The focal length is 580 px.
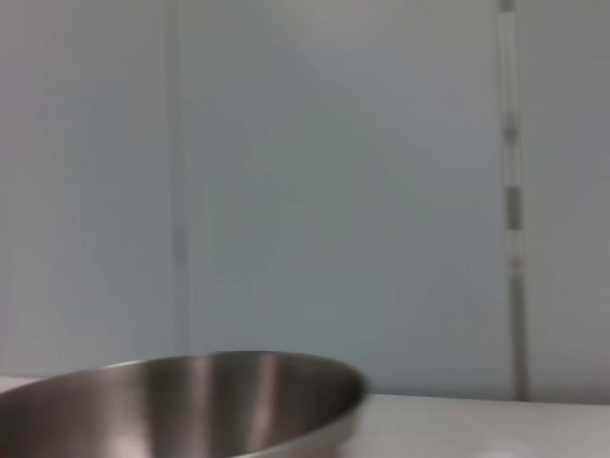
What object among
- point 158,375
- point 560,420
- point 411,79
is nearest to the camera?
point 158,375

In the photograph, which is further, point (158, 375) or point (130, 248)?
point (130, 248)

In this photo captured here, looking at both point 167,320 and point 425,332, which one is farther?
point 167,320

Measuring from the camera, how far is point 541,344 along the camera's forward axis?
0.576 meters

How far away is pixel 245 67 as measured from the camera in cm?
67.1

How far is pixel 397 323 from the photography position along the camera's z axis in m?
0.623

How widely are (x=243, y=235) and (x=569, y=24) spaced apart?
402 millimetres

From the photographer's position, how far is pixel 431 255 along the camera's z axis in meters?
0.605

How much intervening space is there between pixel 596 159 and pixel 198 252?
1.457ft

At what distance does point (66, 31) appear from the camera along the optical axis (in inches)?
30.40

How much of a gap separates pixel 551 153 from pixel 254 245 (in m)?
0.332

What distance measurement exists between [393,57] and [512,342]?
0.316 m

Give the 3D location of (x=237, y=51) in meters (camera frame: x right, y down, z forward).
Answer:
(-0.086, -0.208, 0.674)

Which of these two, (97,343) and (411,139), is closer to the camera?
(411,139)

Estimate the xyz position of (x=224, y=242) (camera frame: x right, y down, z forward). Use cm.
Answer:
(-10.4, 1.5, 69.2)

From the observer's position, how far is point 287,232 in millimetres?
661

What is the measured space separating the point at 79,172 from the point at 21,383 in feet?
0.992

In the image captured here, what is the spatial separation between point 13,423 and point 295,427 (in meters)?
0.167

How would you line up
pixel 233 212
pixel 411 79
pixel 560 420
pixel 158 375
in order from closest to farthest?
pixel 158 375 → pixel 560 420 → pixel 411 79 → pixel 233 212

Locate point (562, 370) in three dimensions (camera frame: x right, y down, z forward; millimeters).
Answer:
(247, 138, 572)

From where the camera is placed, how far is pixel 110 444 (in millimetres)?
370

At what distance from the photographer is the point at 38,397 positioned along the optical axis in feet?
1.175

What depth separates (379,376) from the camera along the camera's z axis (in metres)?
0.635
